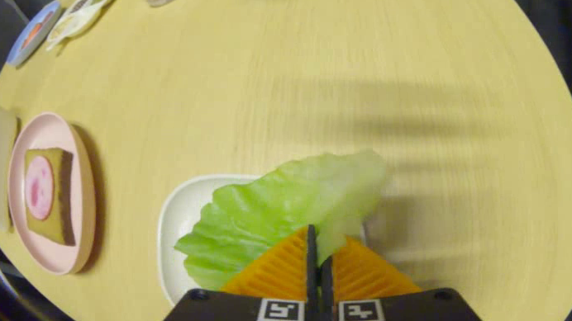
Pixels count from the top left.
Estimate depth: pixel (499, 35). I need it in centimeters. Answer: 18.5 cm
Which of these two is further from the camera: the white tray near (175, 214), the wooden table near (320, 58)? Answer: The wooden table
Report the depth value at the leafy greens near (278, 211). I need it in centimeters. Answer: 15.9 cm
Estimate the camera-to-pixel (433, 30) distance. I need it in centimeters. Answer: 20.0 cm
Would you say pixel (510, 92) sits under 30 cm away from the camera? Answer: Yes
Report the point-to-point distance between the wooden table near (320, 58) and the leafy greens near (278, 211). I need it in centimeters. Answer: 14.7 cm
